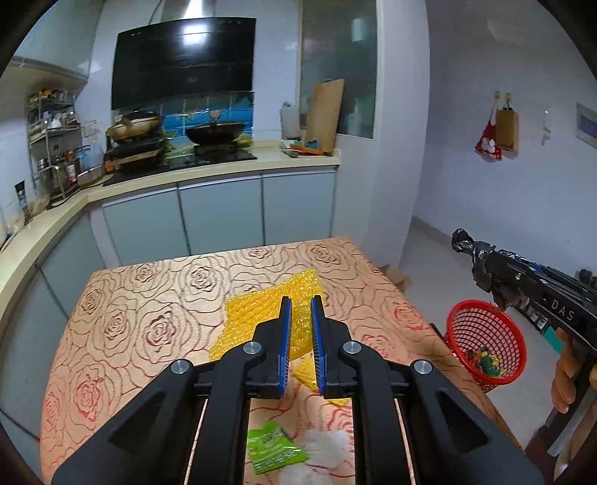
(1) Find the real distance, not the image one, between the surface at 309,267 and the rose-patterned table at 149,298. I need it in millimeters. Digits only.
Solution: 323
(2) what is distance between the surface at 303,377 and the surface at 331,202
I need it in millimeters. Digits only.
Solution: 1021
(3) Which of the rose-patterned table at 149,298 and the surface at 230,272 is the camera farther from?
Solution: surface at 230,272
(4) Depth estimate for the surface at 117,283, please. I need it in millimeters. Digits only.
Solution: 376
